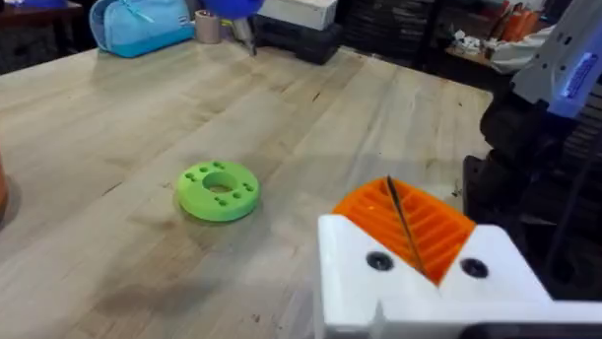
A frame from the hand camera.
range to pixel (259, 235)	37.7 cm
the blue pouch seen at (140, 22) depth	68.2 cm
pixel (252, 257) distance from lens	35.1 cm
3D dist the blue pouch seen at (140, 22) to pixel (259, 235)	53.1 cm
